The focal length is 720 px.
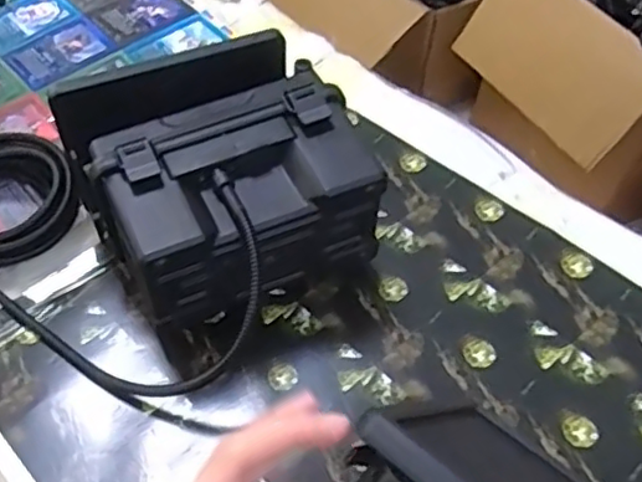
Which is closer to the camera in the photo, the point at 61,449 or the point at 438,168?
the point at 61,449

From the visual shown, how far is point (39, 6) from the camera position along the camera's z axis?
0.686 meters

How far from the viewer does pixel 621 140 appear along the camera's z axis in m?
1.303

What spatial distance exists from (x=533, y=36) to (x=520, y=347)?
1049mm

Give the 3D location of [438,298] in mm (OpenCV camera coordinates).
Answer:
(78, 40, 501)

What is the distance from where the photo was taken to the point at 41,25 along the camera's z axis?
676mm

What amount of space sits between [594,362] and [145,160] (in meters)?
0.305

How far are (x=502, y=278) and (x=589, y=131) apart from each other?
87.0 cm

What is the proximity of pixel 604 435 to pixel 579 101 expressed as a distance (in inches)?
39.32

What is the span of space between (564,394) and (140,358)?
0.873 feet

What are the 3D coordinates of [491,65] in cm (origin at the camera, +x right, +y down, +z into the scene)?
(31.4, -32.7, 144.7)

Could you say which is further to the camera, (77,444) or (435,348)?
(435,348)

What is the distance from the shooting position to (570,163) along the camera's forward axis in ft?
4.457

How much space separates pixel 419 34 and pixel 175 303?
1173mm

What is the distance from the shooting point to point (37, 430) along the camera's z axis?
429 mm

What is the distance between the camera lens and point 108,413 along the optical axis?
438mm

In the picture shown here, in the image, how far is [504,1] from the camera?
56.18 inches

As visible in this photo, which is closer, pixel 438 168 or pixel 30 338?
pixel 30 338

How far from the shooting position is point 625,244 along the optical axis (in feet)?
1.789

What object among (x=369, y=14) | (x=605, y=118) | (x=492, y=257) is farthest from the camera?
(x=369, y=14)

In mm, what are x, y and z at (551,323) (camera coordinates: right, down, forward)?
(148, 55, 492)

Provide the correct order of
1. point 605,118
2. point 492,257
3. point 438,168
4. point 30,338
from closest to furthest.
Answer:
point 30,338, point 492,257, point 438,168, point 605,118

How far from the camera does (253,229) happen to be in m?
0.429
